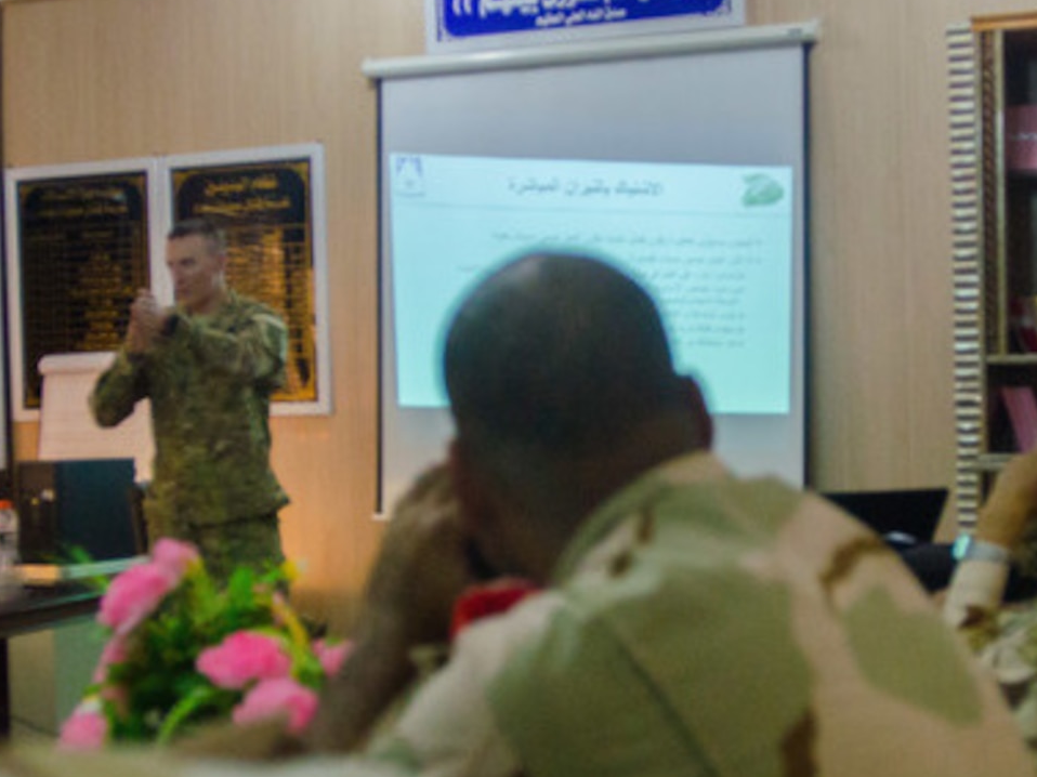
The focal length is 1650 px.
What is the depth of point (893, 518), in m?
2.99
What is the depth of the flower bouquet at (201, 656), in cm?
149.0
